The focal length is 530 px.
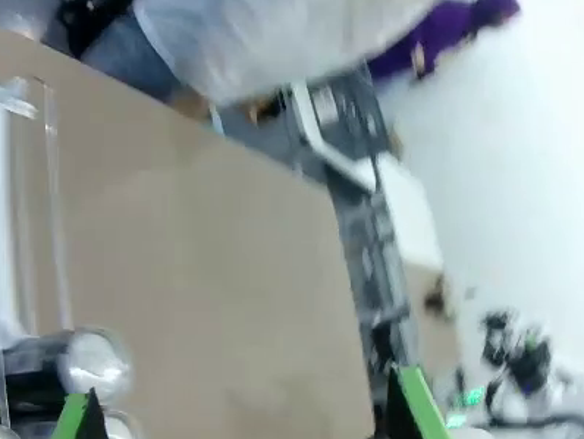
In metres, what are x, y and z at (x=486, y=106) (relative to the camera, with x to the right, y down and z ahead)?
(1.756, -1.014, 4.496)

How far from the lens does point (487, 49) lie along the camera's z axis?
458.9 centimetres

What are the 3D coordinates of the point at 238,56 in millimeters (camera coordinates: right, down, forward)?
(-80, -256, 803)

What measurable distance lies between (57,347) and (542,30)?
5110 millimetres

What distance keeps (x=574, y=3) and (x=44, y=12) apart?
451.9 cm

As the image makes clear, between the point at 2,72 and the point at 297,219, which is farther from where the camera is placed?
the point at 297,219

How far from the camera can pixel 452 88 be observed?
4682mm

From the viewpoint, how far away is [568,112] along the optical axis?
162.46 inches

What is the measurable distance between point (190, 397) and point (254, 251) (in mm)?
316

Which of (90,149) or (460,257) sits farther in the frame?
(460,257)

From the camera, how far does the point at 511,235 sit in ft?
13.603

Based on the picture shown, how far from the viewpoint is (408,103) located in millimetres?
4853

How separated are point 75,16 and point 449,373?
2695 millimetres

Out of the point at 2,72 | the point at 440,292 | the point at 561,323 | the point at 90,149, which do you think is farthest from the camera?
the point at 561,323

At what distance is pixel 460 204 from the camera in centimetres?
441.8

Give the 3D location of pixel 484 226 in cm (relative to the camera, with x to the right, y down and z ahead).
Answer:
(162.4, 4.9, 426.8)

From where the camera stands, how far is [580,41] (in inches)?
164.39

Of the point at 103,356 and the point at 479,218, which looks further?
the point at 479,218

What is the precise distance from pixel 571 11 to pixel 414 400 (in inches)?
207.98

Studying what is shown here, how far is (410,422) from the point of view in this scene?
0.383ft

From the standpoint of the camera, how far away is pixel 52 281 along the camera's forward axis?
0.493 metres

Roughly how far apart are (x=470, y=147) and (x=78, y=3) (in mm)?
3499

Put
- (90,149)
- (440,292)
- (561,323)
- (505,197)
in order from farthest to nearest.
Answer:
1. (505,197)
2. (561,323)
3. (440,292)
4. (90,149)
